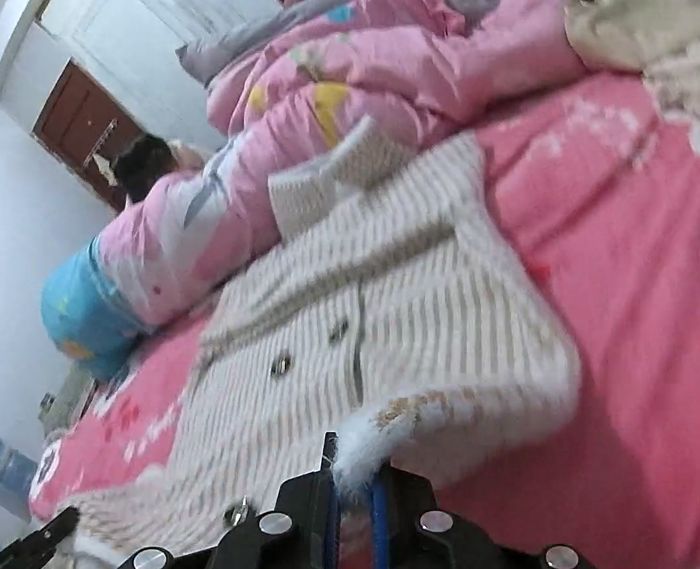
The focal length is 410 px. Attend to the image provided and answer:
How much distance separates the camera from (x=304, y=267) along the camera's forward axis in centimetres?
47.1

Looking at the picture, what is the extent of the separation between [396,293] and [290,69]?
0.51 m

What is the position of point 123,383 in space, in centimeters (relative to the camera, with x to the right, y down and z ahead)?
(-54.9, 22.2, 86.2)

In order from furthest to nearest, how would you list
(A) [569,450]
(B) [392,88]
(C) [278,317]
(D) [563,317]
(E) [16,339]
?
(E) [16,339] > (B) [392,88] > (C) [278,317] > (D) [563,317] > (A) [569,450]

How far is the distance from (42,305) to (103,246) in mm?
368

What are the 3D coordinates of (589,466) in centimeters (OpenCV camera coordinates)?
(12.5, 8.9, 16.9)

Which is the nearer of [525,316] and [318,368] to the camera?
[525,316]

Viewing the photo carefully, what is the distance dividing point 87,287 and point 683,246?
102.9 cm

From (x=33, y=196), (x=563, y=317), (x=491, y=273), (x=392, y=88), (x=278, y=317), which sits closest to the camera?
(x=563, y=317)

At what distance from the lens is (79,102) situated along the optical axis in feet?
7.77

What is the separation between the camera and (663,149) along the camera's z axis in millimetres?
286

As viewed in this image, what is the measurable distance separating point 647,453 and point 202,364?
1.692 feet

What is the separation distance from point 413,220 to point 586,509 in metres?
0.31

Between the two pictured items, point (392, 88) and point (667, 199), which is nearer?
point (667, 199)

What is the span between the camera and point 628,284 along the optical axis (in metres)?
0.22

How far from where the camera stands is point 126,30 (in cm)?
199.6

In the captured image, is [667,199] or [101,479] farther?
[101,479]

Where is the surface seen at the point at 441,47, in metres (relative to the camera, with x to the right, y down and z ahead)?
(0.130, -0.351, 0.518)

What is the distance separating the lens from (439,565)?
65mm

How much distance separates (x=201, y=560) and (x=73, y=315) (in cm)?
101.2

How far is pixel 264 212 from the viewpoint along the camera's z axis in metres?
0.68

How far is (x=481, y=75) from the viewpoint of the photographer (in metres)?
0.50

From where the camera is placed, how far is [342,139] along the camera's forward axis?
61.2 centimetres
